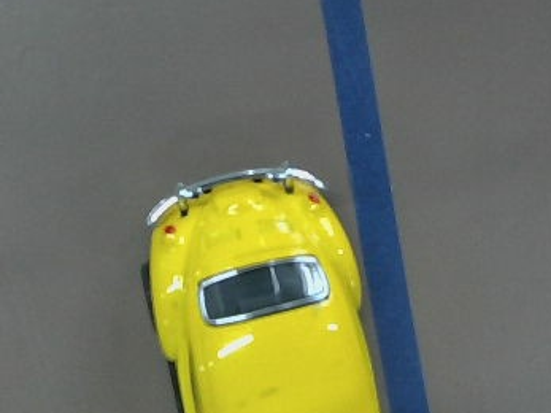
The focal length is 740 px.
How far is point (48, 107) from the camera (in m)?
0.174
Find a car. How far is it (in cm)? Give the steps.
Location: (253, 277)
Opposite edges: (175, 391), (367, 352)
Size in the image = √((367 - 175)² + (391 - 352)²) = 196 px
Physical size ≈ 4.1 cm
Distance from the camera = focal length · physical size / size in the image = 740 · 4.1 / 196 = 15.5 cm
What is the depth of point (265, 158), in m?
0.182
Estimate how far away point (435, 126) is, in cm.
18.8
